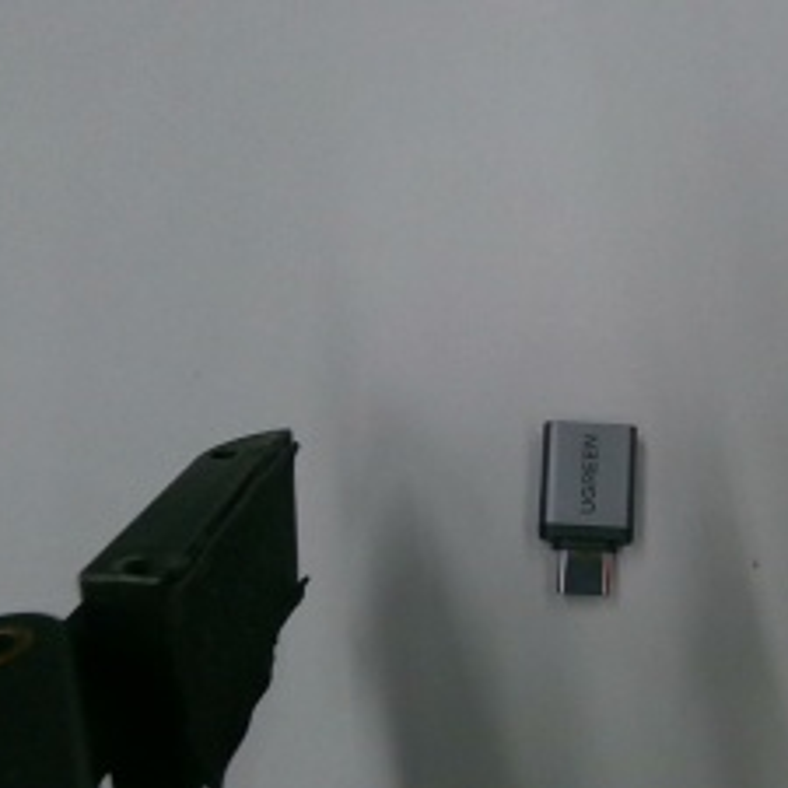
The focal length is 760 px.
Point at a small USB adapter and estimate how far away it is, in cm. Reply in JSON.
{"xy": [586, 509], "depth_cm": 11.7}
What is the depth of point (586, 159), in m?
0.14
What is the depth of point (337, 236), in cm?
13.6
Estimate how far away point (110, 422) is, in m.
0.13
